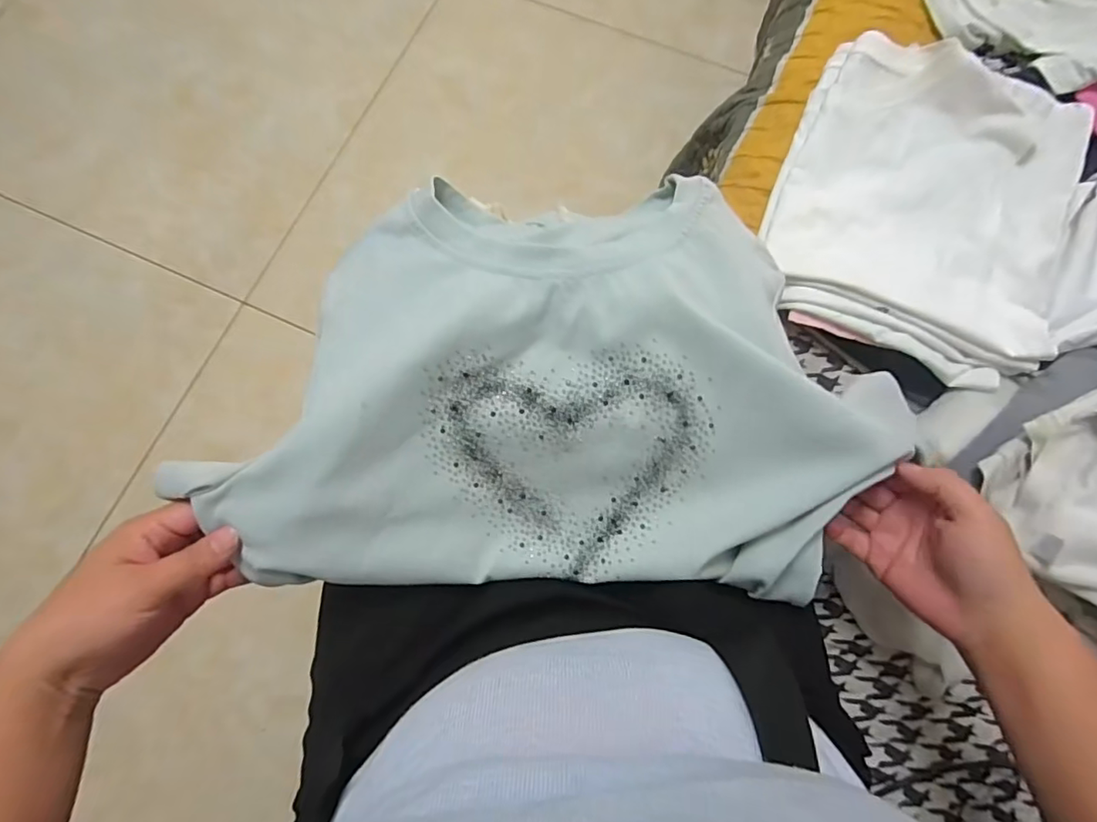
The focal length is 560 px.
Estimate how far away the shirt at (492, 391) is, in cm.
36.5
